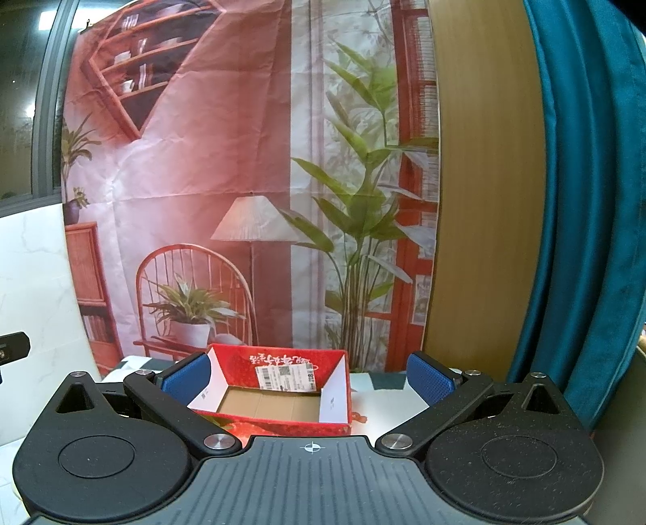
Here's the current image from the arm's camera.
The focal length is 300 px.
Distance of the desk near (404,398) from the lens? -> Depth: 69.7cm.
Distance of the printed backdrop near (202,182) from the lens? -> Depth: 80.9cm.
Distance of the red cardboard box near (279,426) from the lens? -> Depth: 45.6cm.
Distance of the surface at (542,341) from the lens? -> Depth: 50.0cm.
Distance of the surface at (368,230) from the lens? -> Depth: 81.9cm.
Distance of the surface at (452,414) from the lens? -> Depth: 6.5cm.
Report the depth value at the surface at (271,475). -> About 4.8cm from the camera.
